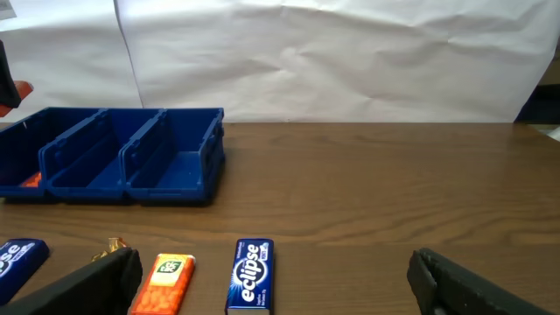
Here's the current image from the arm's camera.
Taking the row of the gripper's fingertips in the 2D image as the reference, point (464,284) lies below it.
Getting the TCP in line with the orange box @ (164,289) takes 10.6 cm to the left and 15.1 cm down.
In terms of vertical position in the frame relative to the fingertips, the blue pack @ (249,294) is further down.
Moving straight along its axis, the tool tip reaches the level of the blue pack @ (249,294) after 8.6 cm.
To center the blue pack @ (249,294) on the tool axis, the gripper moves 2.6 cm to the left and 14.2 cm down.
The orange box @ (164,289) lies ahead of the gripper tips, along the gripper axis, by 9.7 cm.
